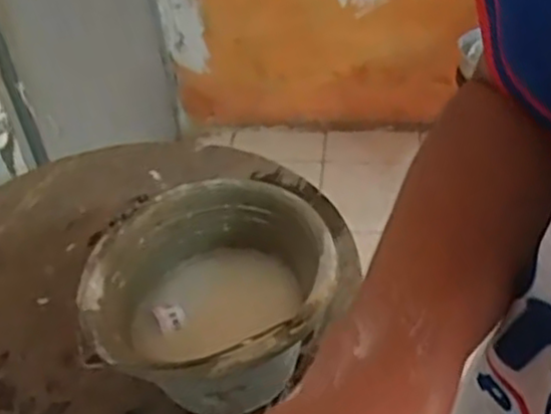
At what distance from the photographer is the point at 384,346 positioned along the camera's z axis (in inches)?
10.69

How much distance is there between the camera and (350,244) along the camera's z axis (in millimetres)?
949

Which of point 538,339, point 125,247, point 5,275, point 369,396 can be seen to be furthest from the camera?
point 5,275

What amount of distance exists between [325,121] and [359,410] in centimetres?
214.2

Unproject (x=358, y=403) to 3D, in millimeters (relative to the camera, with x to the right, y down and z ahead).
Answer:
(30, 69, 259)

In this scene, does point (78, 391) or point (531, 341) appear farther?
point (78, 391)

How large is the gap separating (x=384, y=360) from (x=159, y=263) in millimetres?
589

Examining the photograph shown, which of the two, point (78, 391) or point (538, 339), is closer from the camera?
point (538, 339)

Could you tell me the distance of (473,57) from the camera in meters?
1.705

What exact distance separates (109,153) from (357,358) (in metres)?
0.942

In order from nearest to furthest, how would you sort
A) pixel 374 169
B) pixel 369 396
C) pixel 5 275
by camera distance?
pixel 369 396 → pixel 5 275 → pixel 374 169

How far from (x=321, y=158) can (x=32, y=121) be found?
3.758ft

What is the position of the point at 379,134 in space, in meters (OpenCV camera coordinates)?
(0.343, -0.238, 2.375)

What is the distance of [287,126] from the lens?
2.379m

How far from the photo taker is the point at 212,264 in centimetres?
84.4

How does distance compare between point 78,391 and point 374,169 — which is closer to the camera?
point 78,391

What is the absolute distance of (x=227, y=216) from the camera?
0.846 metres

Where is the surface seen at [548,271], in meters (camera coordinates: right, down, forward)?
(0.114, 0.027, 0.299)

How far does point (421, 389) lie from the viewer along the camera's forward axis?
261 mm

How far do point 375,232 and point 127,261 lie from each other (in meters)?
1.374

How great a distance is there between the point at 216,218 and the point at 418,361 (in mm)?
594

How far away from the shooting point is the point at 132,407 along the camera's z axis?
0.820 metres

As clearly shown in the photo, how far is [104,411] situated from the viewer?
81.9 centimetres
